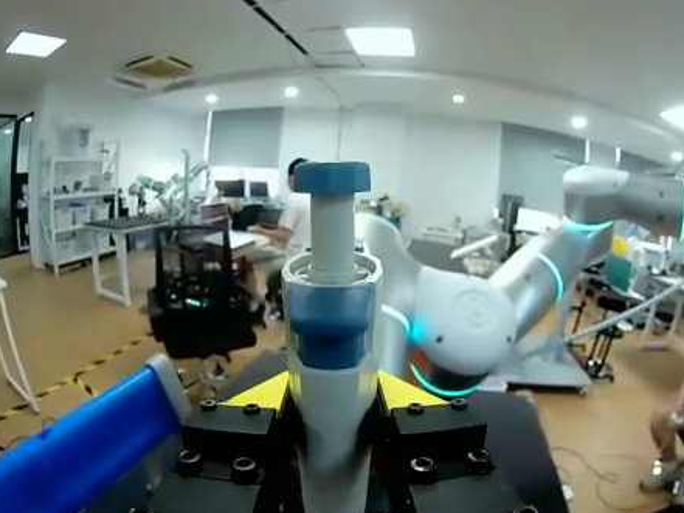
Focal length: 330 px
### Please report the distance between the lens and the pipette at (331, 330). [m]
around 0.08 m

### Depth to the spot at pixel (405, 22), please. [m]
around 2.24 m

### How far does the spot at pixel (75, 386) lie from the point of view of this shot? [m]
around 1.36 m

